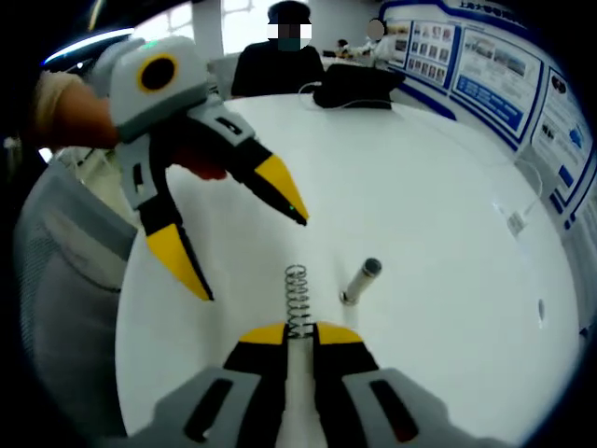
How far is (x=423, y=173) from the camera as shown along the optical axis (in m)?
0.261

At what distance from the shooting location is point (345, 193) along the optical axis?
0.223m

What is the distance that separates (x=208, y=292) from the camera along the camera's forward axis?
3.63 inches

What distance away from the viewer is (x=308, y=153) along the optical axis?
272mm

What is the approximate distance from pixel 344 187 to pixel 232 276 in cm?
16.1

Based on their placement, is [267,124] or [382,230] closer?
[382,230]

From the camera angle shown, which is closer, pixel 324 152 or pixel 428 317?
pixel 428 317

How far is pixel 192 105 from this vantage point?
10.7 cm

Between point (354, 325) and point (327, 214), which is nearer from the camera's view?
point (354, 325)

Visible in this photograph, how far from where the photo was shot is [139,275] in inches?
5.94

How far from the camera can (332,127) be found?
332 millimetres

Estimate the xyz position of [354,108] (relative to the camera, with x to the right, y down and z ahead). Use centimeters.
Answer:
(13.2, -30.9, 41.7)

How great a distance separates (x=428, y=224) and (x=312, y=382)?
205mm

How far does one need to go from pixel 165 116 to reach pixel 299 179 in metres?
0.169

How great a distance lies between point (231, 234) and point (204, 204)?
60mm

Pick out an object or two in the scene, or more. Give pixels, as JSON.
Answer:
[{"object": "small coiled steel spring", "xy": [296, 291]}]

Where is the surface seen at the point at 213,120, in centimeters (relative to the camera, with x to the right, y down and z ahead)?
(-6.4, -7.9, 11.5)

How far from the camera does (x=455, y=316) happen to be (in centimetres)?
13.4
